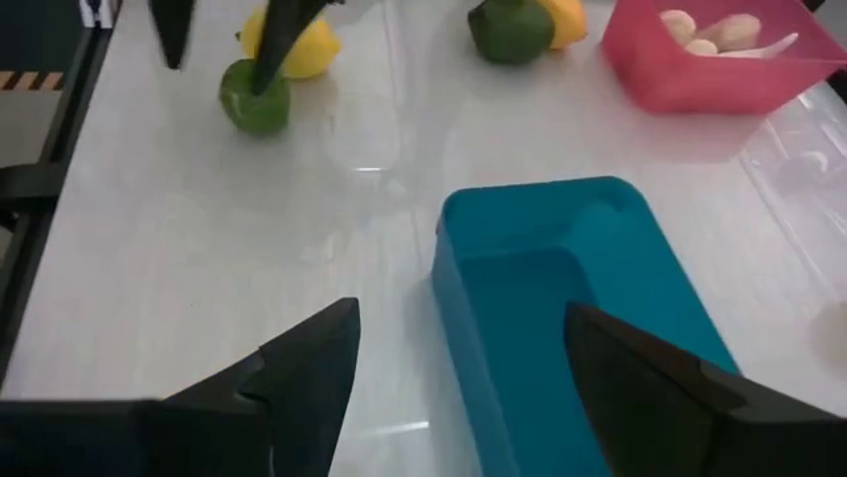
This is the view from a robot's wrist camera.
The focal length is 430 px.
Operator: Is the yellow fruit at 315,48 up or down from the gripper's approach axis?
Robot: Move the gripper up.
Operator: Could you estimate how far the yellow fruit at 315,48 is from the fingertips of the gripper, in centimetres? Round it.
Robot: It measures 28 cm.
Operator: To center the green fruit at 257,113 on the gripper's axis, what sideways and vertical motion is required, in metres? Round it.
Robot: Move the gripper 0.12 m to the left and 0.04 m up.
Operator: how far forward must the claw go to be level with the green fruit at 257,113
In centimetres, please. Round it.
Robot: Approximately 20 cm.
